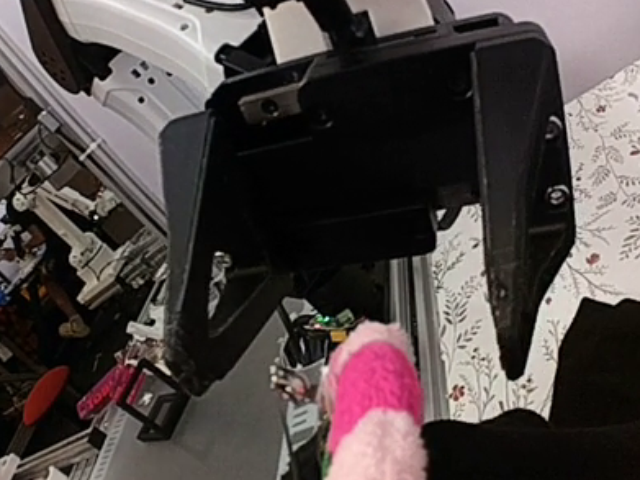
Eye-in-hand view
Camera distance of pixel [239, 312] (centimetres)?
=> 15.1 cm.
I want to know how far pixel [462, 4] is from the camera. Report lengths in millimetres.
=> 590 mm.
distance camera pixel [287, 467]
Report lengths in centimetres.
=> 46.9 cm.
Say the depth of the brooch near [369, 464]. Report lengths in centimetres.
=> 6.6 cm.
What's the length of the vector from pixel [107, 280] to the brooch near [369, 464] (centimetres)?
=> 134.3 cm.
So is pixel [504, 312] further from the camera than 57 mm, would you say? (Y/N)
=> Y.
